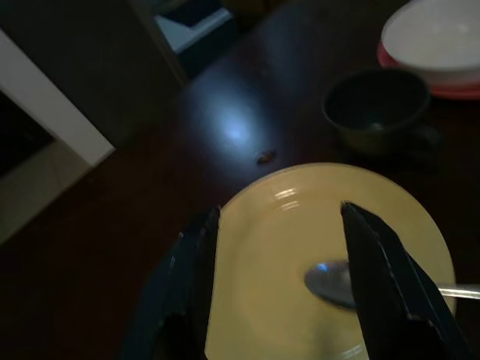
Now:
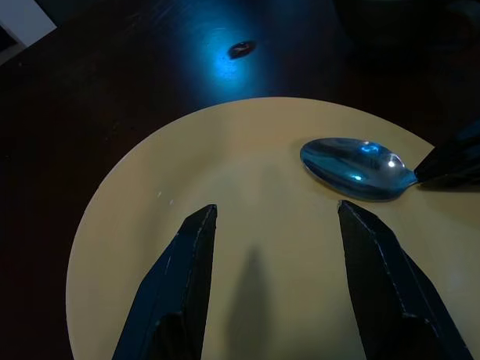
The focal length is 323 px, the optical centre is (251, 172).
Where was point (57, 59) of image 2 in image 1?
[119, 174]
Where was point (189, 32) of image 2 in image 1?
[221, 145]
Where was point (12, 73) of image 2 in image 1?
[85, 189]
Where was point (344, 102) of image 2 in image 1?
hidden
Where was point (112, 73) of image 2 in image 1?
[166, 183]
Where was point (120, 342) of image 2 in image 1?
on the gripper
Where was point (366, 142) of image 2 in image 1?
hidden
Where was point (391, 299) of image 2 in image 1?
on the gripper
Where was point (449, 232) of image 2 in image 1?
hidden
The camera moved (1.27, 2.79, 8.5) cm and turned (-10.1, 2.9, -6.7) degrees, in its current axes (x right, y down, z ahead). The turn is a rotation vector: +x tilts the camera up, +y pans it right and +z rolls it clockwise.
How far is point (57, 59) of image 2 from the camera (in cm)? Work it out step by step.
Match in image 1: (119, 174)
Lens distortion: small
With the camera's turn undone = (119, 174) rotated by (10.1, -2.9, 6.7) degrees = (101, 99)
Parallax in x = 101 - 57 = 44 px
Pixels from centre = 101 - 251 = -150 px
Depth = (focal length * move right - pixels from centre * move ahead) / parallax = (323 * 1.27 - (-150) * 8.5) / 44 = (410.21 - (-1275)) / 44 = 1685.21 / 44 = 38.3 cm
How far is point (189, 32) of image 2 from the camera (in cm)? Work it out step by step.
Match in image 1: (221, 145)
Lens distortion: small
With the camera's turn undone = (221, 145) rotated by (10.1, -2.9, 6.7) degrees = (210, 81)
Parallax in y = 81 - 32 = 49 px
Pixels from centre = 81 - 172 = -91 px
Depth = (focal length * move down - pixels from centre * move ahead) / parallax = (323 * 2.79 - (-91) * 8.5) / 49 = (901.17 - (-773.5)) / 49 = 1674.67 / 49 = 34.2 cm
